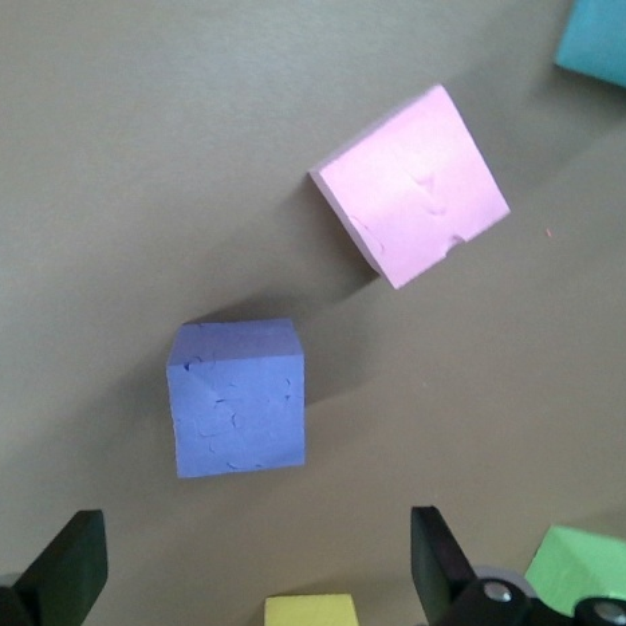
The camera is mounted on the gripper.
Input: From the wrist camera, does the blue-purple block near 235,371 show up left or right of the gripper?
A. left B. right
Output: A. left
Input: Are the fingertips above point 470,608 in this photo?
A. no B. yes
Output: B. yes
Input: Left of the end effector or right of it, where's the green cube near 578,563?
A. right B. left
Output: A. right
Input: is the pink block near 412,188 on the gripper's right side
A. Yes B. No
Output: A. Yes
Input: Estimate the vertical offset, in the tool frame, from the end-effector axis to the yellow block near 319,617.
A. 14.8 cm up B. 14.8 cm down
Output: B. 14.8 cm down
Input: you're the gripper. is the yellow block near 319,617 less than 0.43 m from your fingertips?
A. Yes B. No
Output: A. Yes
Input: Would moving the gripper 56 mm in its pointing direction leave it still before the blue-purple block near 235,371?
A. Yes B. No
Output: A. Yes
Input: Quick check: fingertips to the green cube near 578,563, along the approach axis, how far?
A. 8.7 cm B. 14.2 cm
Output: B. 14.2 cm
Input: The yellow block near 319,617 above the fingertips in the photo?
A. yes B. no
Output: B. no
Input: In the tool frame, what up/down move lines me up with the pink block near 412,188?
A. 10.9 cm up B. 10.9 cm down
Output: A. 10.9 cm up
